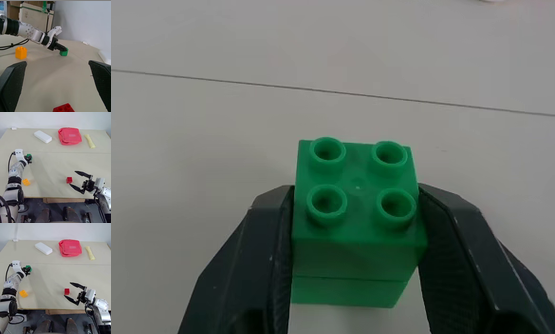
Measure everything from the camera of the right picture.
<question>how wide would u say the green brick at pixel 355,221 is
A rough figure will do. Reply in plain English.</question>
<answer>roughly 0.03 metres</answer>
